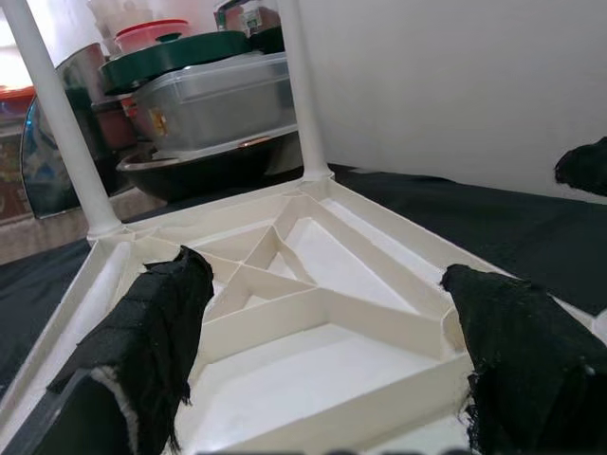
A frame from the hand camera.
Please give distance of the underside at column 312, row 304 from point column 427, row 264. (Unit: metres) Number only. 0.111
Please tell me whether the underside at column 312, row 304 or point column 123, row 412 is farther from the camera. underside at column 312, row 304
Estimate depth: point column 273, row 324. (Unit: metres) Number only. 0.253
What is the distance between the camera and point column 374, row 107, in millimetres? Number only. 662
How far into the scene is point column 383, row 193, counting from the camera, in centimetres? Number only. 56.6
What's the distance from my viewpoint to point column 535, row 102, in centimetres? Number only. 45.9
